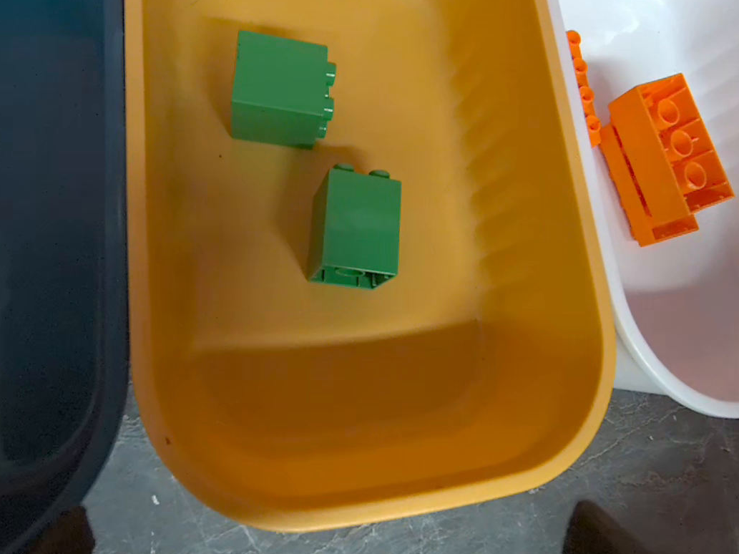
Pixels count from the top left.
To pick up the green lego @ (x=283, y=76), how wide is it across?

Approx. 4.1 centimeters

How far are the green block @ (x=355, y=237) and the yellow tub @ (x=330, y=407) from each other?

Approx. 7.0 centimeters

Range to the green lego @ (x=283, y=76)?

Approx. 20.2 centimeters

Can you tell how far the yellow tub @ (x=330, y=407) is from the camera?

Approx. 20.7 centimeters

